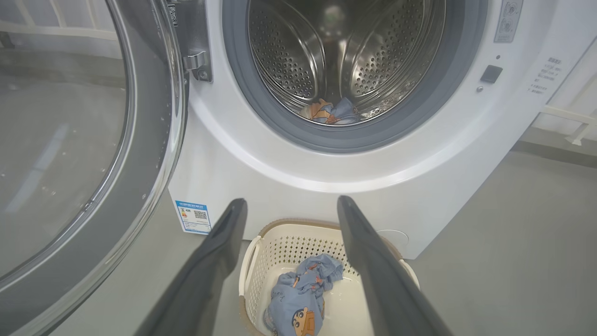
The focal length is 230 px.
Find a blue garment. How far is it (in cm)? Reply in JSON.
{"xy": [293, 314], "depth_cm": 39.0}
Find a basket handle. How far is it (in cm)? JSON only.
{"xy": [247, 269], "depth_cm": 38.0}
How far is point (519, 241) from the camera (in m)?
0.68
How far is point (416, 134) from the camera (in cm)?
36.7
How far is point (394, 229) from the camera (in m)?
0.49
